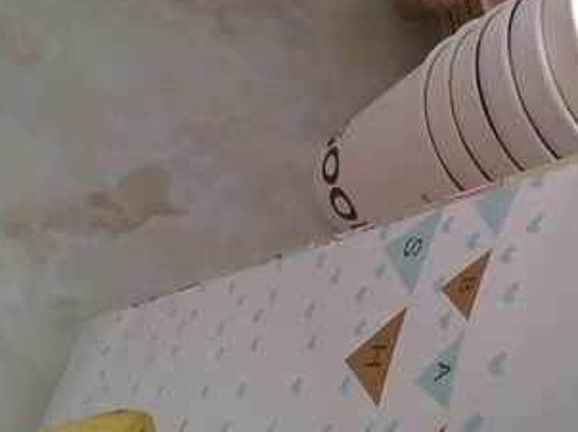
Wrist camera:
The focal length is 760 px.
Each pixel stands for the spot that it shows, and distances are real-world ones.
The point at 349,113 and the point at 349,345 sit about 28.1cm from each other.
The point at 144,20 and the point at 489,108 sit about 18.5cm from each other.
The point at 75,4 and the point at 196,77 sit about 6.4cm from each other.
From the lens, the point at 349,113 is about 42.5cm away.
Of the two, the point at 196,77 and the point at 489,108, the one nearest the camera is the point at 489,108.
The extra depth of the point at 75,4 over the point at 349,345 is 20.2cm.
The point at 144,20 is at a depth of 37.6cm.
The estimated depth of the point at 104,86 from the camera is 35.9cm.
